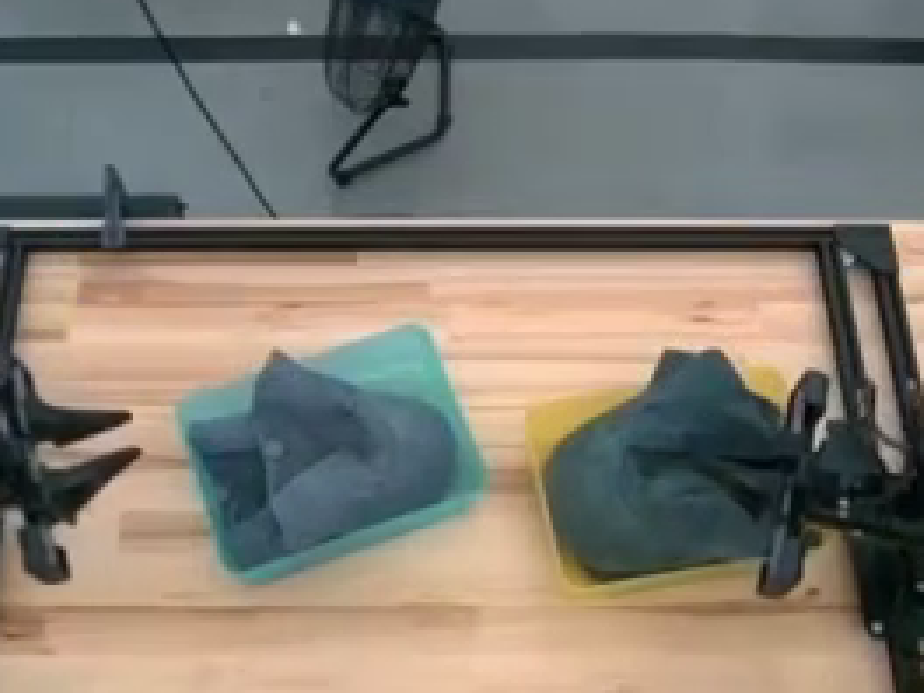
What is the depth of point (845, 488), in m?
0.796
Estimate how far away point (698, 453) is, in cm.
88.3
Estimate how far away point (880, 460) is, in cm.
85.5
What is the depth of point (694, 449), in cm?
88.5
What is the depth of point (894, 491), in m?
0.846
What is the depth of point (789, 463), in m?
0.882
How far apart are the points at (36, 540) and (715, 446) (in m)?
0.520
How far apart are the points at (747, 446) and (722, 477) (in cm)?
3.1
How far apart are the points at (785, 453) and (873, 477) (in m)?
0.066
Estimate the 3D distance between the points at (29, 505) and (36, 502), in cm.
0.6
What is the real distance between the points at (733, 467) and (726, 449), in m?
0.016
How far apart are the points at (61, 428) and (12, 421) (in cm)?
3.6
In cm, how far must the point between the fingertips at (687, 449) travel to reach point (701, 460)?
1.5
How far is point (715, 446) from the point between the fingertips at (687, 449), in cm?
2.2
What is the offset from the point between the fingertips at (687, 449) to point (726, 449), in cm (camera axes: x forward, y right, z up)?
-1.2, 2.8, 0.0
